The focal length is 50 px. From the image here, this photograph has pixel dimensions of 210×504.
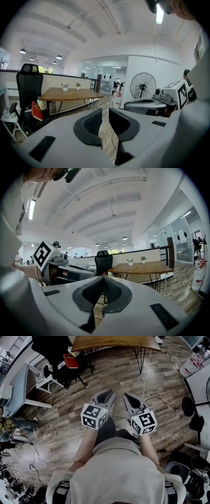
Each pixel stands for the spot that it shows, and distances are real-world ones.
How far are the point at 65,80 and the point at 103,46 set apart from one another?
2.304 m

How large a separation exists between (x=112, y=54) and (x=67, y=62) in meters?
5.206

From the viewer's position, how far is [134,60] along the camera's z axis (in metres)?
1.508

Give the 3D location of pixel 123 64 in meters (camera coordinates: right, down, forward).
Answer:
(1.436, -1.409, 3.509)

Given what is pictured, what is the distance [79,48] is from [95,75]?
277.0 centimetres

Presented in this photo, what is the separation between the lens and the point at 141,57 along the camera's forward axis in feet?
4.561

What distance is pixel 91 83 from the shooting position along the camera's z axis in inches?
78.99

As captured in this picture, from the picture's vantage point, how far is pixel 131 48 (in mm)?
1519

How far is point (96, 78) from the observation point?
4782 millimetres

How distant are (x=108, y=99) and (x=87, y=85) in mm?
1630

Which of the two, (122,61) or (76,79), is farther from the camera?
(122,61)

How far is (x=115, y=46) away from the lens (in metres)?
1.839

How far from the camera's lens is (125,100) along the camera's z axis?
5.456 ft

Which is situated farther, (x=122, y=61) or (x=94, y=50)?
(x=122, y=61)

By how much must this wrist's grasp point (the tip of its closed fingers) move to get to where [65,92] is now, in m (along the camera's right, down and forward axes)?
(-0.693, 0.107, 0.612)

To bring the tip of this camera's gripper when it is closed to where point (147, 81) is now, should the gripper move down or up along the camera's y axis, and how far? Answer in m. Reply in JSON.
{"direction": "up", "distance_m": 0.099}

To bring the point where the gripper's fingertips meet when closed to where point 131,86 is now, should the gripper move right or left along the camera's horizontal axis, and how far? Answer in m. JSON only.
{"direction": "right", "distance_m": 0.771}

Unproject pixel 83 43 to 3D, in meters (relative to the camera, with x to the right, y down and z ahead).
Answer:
(-1.640, -3.058, 2.971)

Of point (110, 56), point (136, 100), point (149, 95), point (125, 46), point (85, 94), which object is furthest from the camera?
point (110, 56)

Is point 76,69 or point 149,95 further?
point 76,69

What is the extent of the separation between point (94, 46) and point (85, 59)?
3.125 feet

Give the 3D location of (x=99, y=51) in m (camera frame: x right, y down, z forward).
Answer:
(-0.278, -1.626, 2.252)

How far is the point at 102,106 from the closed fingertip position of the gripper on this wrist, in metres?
1.955

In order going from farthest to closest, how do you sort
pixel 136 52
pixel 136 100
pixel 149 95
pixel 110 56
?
1. pixel 110 56
2. pixel 136 52
3. pixel 149 95
4. pixel 136 100

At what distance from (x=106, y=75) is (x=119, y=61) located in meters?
1.542

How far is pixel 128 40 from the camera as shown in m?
1.567

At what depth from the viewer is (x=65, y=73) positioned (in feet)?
14.488
